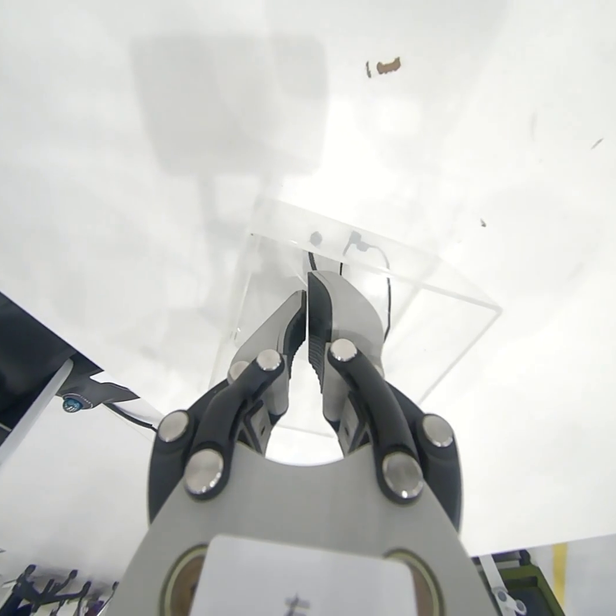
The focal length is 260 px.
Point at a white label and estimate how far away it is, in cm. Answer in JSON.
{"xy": [248, 576], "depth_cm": 4.4}
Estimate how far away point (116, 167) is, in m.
0.11
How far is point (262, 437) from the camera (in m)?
0.08
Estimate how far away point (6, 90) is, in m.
0.10
